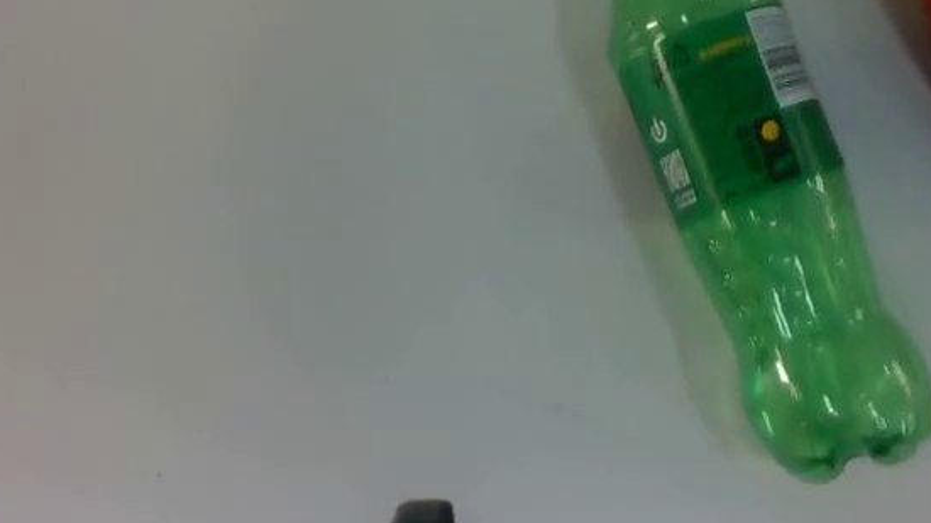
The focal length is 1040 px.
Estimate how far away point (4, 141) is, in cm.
35.7
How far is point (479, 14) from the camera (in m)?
0.389
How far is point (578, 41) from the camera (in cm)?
39.4
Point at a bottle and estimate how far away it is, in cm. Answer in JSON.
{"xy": [837, 385], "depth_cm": 34.1}
